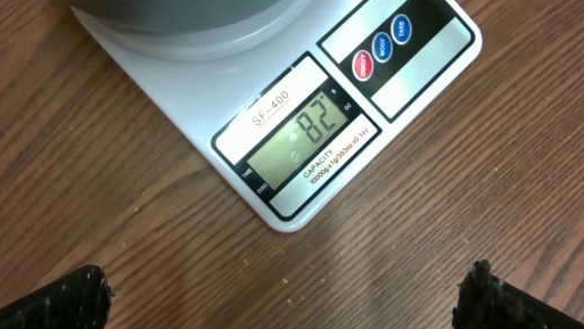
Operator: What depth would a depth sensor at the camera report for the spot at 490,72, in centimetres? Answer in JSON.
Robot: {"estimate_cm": 20.7}
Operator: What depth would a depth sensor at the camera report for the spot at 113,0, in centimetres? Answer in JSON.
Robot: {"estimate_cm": 10.7}
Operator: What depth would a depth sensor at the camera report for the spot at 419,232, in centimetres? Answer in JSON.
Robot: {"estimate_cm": 19.6}
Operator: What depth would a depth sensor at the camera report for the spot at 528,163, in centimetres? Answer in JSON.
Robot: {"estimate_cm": 20.1}
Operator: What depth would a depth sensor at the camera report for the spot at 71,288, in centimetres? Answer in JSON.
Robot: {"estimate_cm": 8.0}
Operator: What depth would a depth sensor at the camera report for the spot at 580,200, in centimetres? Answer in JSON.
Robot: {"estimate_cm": 19.9}
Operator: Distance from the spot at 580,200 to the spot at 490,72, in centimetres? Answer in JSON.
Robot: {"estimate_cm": 8.4}
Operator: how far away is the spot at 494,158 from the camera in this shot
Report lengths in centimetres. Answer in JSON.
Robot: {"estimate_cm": 20.1}
